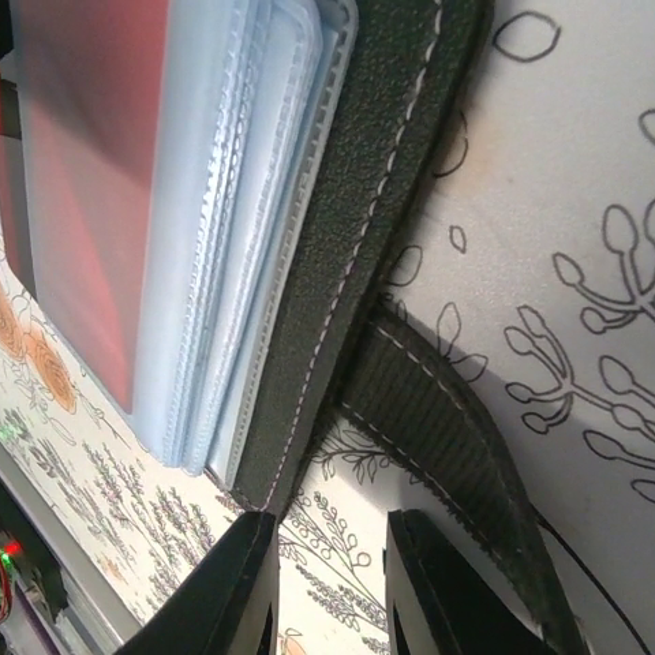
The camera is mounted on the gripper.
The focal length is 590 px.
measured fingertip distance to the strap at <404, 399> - 31 millimeters
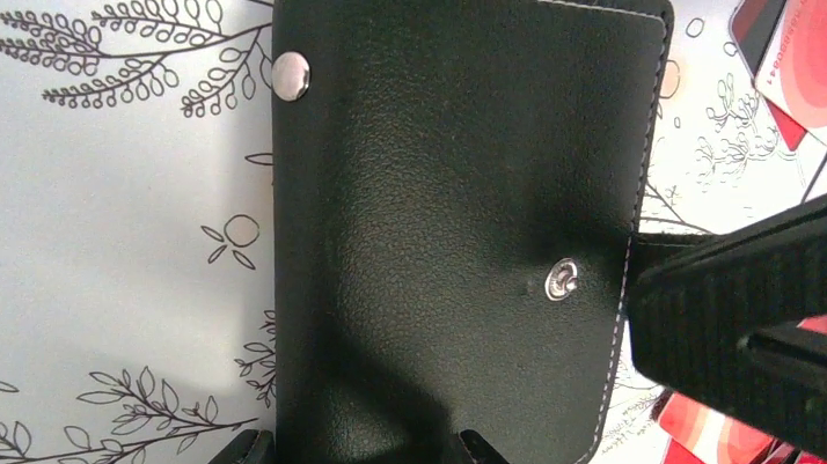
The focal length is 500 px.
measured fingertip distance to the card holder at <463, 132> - 62 millimeters
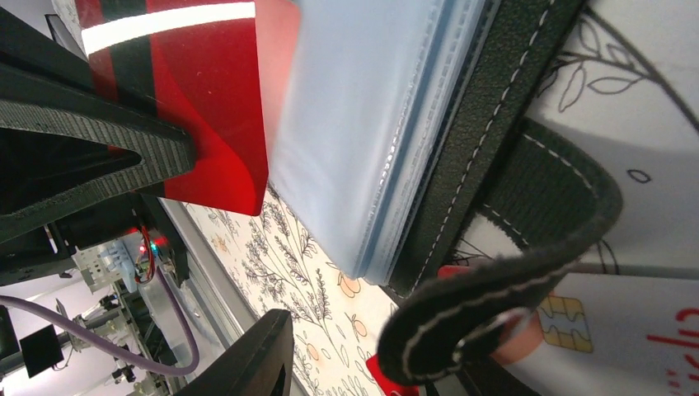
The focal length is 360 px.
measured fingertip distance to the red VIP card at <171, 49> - 92 millimeters
